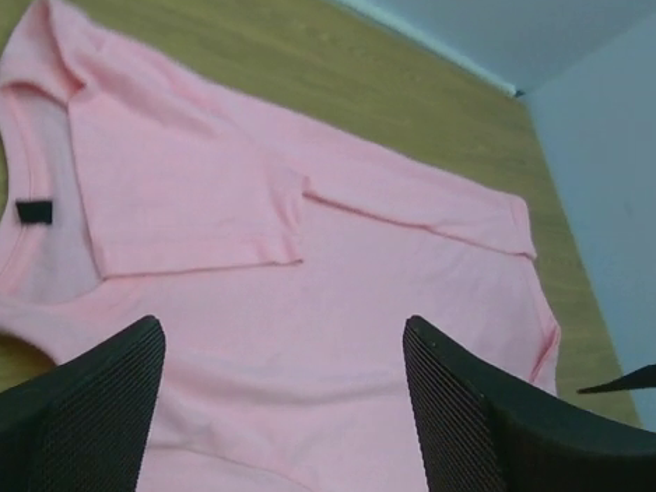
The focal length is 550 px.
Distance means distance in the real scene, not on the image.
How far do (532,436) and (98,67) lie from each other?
39.7cm

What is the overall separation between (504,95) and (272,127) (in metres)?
0.551

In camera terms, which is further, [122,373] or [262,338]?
[262,338]

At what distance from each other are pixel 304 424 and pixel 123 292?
0.514 feet

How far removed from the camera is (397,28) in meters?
0.760

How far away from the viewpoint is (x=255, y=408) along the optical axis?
36.6cm

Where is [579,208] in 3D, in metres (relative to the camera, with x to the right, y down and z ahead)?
(0.403, -0.059, 0.893)

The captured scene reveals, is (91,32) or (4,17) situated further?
(91,32)

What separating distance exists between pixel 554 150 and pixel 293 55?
1.847ft

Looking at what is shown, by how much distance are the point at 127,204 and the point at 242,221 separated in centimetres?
9.0

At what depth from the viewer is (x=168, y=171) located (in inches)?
15.49

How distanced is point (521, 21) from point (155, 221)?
680 mm

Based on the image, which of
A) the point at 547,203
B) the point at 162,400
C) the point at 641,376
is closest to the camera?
the point at 162,400

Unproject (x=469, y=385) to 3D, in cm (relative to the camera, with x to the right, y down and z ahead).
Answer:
(2.4, 2.4, 9.5)

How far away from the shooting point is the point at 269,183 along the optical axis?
1.479ft

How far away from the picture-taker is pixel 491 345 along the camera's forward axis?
1.915 ft

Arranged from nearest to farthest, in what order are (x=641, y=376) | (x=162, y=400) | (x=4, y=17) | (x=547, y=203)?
(x=162, y=400) < (x=4, y=17) < (x=641, y=376) < (x=547, y=203)

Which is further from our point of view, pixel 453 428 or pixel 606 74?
pixel 606 74

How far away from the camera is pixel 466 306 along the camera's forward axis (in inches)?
22.91

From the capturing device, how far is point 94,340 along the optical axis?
307 millimetres

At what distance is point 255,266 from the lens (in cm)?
41.3

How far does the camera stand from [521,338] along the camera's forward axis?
632 millimetres

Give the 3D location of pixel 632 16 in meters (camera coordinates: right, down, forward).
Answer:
(0.463, -0.350, 0.855)
